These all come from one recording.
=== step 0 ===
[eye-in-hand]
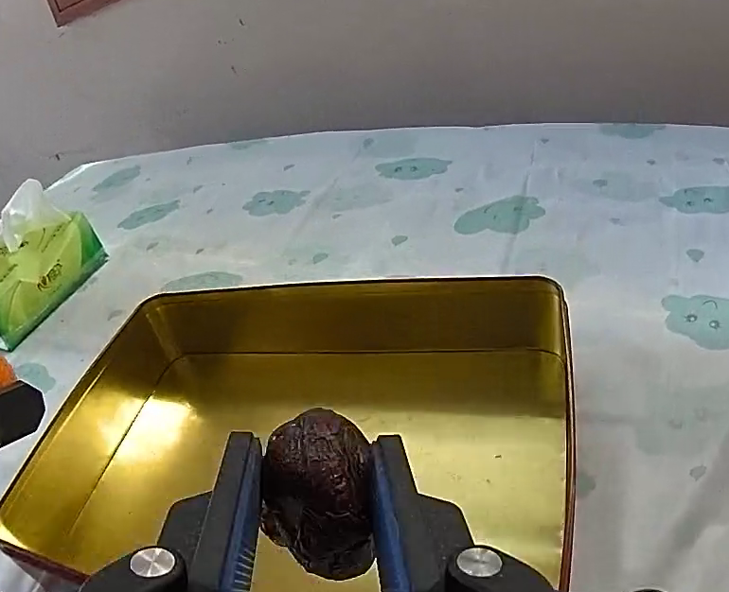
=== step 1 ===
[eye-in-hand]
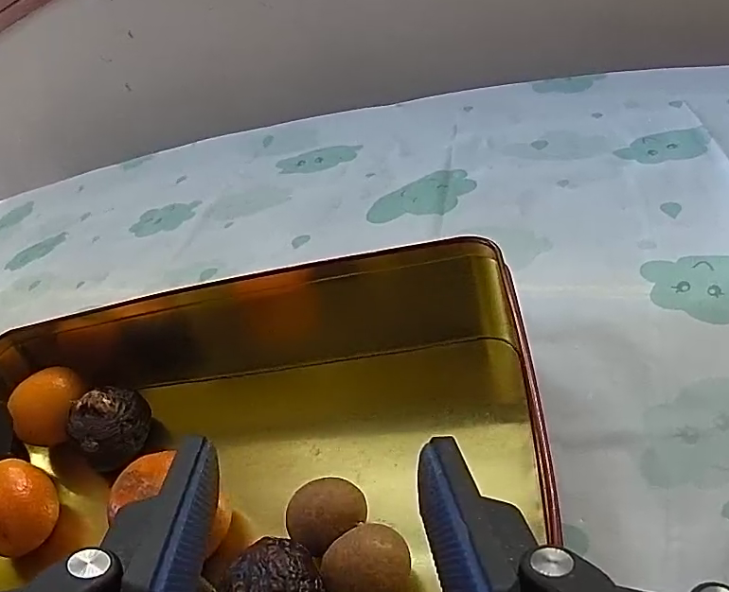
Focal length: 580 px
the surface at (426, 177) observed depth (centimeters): 35.6
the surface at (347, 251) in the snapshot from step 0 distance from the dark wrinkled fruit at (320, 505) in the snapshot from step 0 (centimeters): 32.2
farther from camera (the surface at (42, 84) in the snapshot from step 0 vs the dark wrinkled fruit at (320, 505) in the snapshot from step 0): surface at (42, 84) in the snapshot from step 0
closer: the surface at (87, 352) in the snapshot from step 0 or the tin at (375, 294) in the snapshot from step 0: tin at (375, 294) in the snapshot from step 0
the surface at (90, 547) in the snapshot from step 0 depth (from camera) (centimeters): 24.9
